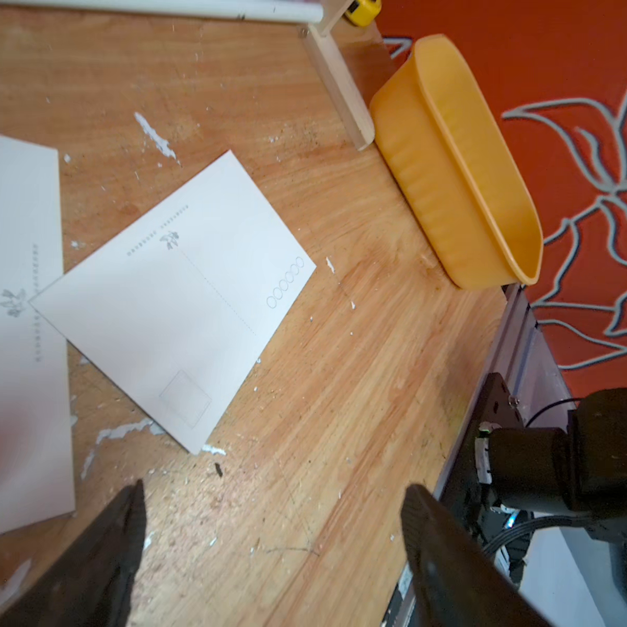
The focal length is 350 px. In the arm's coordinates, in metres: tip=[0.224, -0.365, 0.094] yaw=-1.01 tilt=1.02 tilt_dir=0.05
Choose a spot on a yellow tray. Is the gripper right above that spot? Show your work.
Yellow tray: pixel (457, 162)
Going straight down, the gripper lands at: (162, 482)
Error right in the image ≈ 0.208 m
Error up in the image ≈ 0.230 m
Image right, in the arm's axes = (cos(yaw), sin(yaw)) = (cos(-1.01), sin(-1.01)) = (0.532, -0.847)
Image up, in the arm's axes = (-sin(yaw), cos(yaw)) = (0.847, 0.532)
Move = error right × image right + error up × image up = 0.208 × (0.532, -0.847) + 0.230 × (0.847, 0.532) = (0.305, -0.054) m
New position = tip + move = (0.224, -0.365) + (0.305, -0.054) = (0.529, -0.419) m
Length of the move = √(0.305² + (-0.054)²) = 0.310 m
Lined up (within 0.02 m)? 0.310 ≥ 0.02, so no
